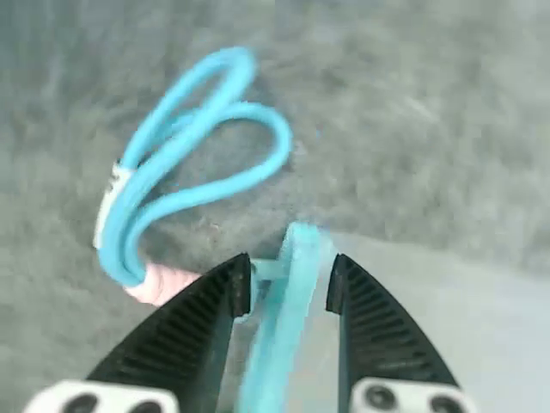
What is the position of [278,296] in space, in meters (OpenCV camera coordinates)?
(-0.002, 0.035, 0.150)

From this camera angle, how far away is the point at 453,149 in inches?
6.08

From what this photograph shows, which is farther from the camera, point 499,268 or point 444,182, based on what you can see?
point 499,268

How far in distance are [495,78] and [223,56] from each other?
3.93 inches

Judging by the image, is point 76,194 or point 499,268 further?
point 499,268

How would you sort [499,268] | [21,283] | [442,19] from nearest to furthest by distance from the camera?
[442,19]
[21,283]
[499,268]

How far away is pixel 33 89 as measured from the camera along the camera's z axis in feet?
0.422

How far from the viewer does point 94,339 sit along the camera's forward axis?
17.3 centimetres

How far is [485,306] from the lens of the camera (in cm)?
19.3

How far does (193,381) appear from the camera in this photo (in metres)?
0.082

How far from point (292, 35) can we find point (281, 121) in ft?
0.093

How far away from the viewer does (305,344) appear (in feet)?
0.613

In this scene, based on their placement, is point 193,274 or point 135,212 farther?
point 193,274

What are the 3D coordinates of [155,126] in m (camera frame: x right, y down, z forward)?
(-0.044, -0.028, 0.134)

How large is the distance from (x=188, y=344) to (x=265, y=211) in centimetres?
7.4

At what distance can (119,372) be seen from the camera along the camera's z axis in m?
0.080

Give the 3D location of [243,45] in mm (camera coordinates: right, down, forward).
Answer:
(-13, -54, 129)

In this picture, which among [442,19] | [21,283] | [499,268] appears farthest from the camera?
[499,268]

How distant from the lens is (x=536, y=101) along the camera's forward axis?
0.150 metres

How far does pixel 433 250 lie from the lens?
6.87 inches

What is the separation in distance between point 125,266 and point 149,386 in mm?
77

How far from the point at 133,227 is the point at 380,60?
10.6cm

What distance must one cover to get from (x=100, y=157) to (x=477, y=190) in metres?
0.150
